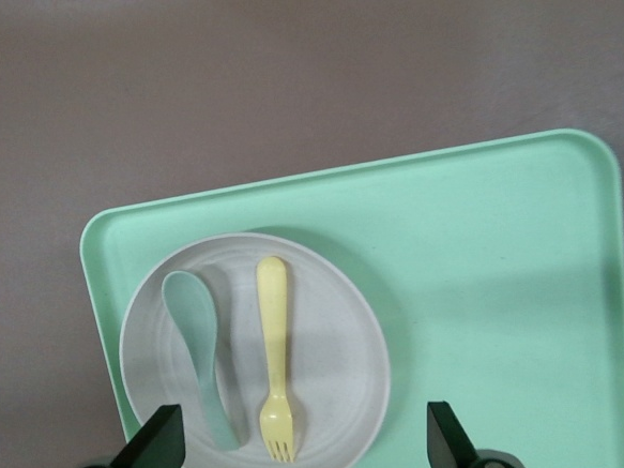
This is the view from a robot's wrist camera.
To remove the part of the tray near 482,251 from the shot by discarding one half, right or left, which half goes? right
Is there more horizontal room between the tray near 482,251 and the right edge of the photo than between it and the left edge? no
